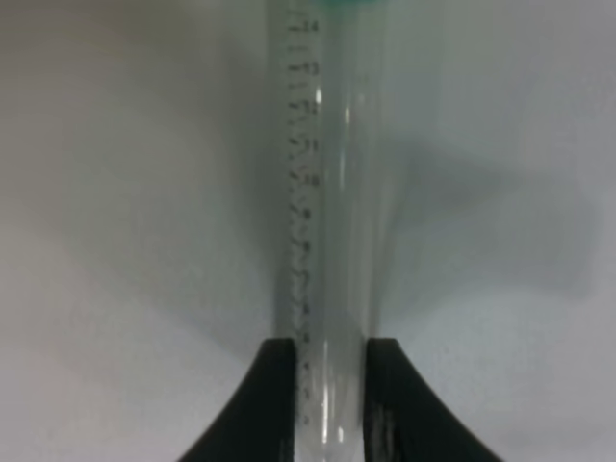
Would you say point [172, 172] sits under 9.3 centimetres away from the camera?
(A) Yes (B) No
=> B
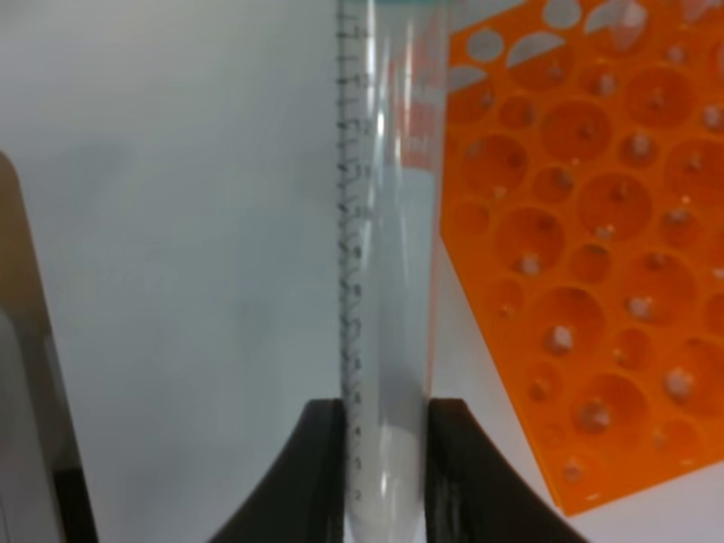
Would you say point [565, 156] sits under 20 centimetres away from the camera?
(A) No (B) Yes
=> A
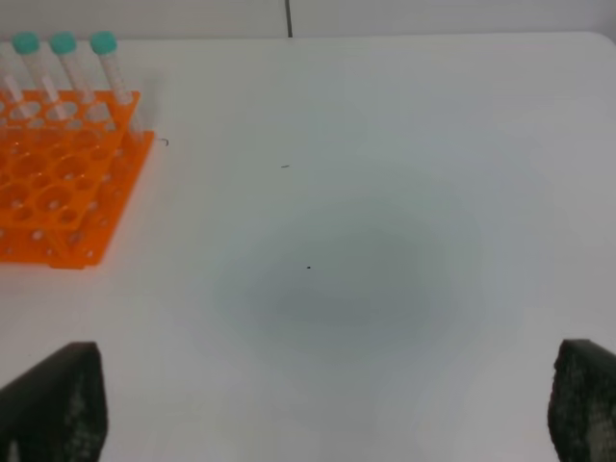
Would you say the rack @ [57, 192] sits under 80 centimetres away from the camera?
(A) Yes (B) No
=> A
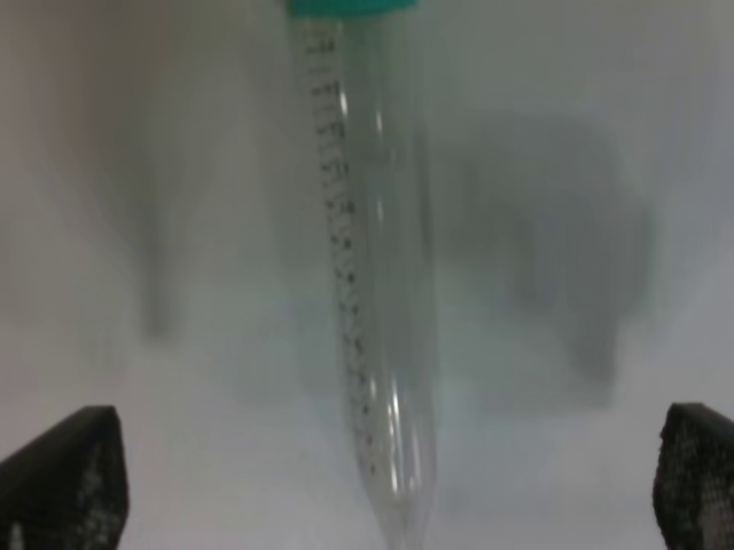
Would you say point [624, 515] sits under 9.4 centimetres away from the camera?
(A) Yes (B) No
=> B
